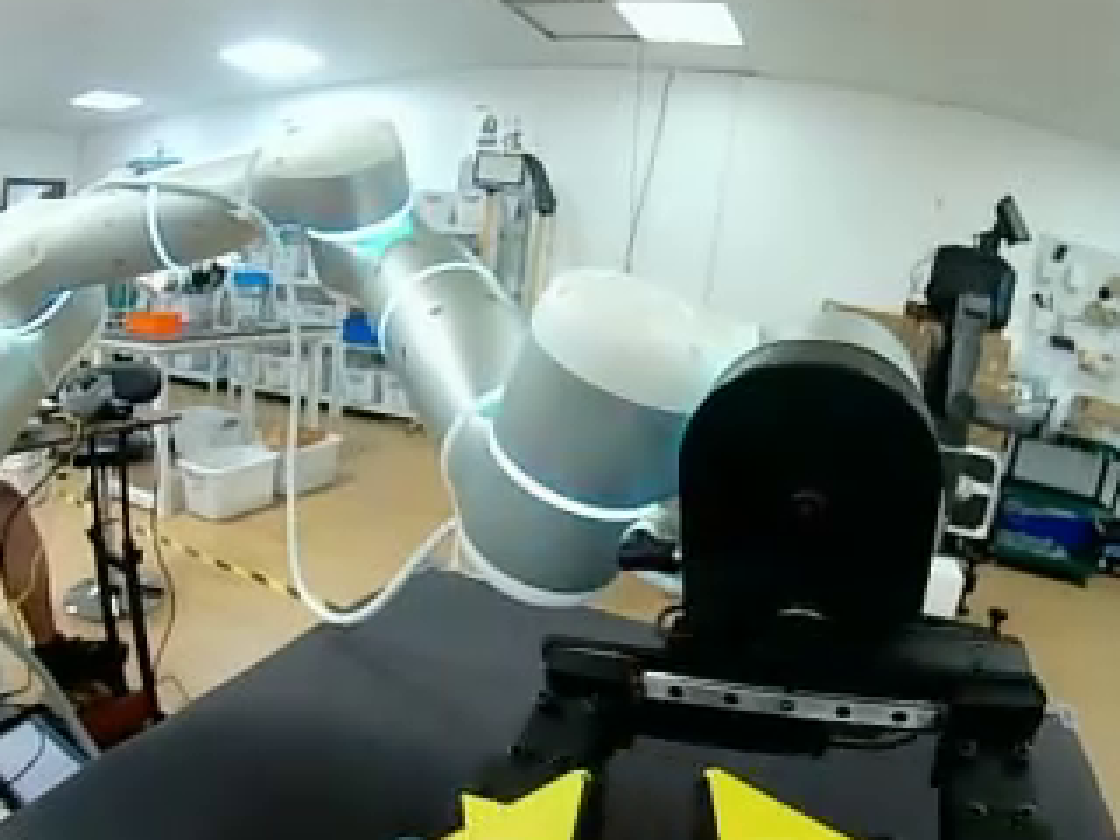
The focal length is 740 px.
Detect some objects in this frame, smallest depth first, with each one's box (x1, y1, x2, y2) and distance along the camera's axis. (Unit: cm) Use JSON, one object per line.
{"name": "white plastic bin", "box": [182, 444, 276, 522], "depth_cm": 259.9}
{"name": "white plastic bin", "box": [276, 434, 343, 497], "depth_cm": 309.5}
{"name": "white plastic bin", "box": [336, 368, 382, 410], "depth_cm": 455.5}

